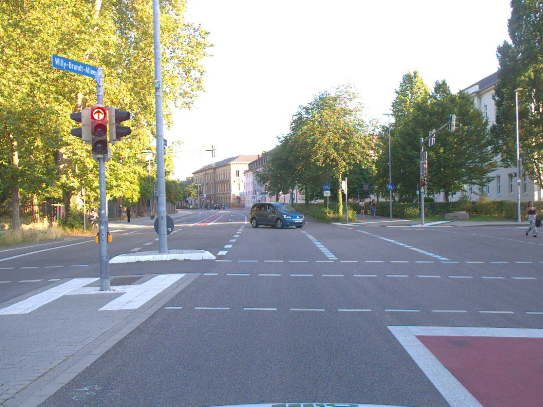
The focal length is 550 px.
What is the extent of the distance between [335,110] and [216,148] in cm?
976

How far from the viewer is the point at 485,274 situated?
12243mm

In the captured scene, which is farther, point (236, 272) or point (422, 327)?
point (236, 272)

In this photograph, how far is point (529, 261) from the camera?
14.8m

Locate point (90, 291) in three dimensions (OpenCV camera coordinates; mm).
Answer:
(-3245, 1507, 9923)

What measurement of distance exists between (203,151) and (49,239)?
15.6m

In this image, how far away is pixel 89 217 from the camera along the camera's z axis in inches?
1584

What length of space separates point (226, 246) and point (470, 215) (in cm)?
2830

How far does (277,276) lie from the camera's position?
11631 millimetres

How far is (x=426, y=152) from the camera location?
44306 millimetres

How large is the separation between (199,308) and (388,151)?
4694cm

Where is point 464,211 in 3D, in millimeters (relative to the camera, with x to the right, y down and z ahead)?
(14598, 609, 41071)

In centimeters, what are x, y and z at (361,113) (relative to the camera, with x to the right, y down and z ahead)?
(713, -678, 4297)

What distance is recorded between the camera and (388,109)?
2212 inches

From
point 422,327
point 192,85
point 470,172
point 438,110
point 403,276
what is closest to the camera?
point 422,327

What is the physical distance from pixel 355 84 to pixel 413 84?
562 inches

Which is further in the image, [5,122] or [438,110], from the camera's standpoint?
[438,110]

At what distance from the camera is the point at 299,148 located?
43.3 m

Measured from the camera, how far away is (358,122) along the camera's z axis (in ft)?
136

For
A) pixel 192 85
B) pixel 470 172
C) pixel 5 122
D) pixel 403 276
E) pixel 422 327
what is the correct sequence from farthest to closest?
pixel 470 172 > pixel 192 85 > pixel 5 122 > pixel 403 276 > pixel 422 327

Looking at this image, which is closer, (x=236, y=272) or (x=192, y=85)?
(x=236, y=272)

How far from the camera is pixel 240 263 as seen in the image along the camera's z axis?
1424 centimetres

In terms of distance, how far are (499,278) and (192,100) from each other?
33.5m
